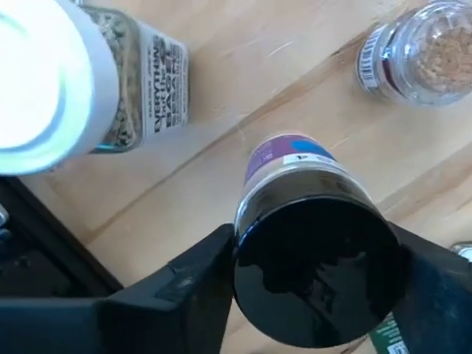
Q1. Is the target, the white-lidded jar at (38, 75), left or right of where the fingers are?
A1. left

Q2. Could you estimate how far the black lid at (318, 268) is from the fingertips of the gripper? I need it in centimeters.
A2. approximately 2.7 centimeters

